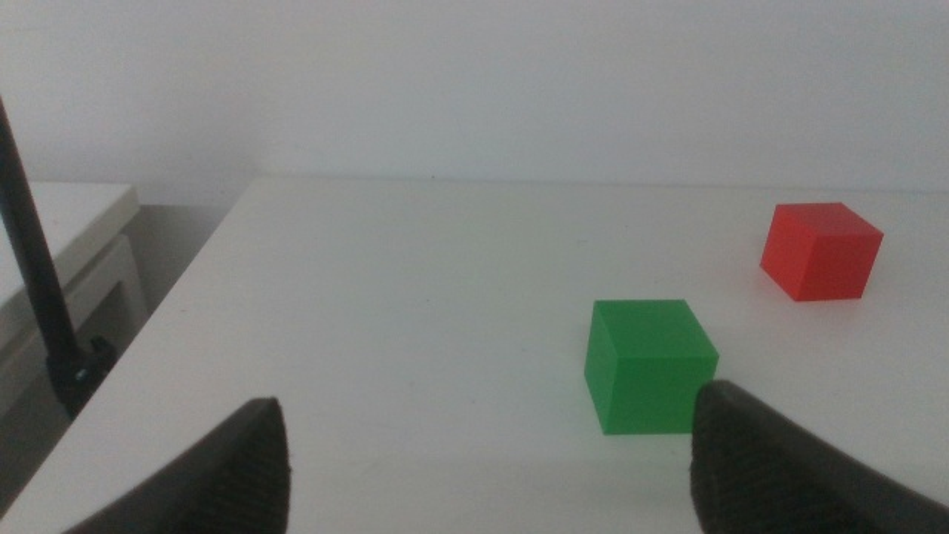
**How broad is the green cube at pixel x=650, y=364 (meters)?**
0.073m

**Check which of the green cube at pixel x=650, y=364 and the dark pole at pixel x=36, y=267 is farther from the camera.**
the dark pole

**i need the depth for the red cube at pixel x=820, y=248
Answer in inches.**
18.1in

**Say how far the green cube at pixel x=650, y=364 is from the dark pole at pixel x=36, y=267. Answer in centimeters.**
37.2cm

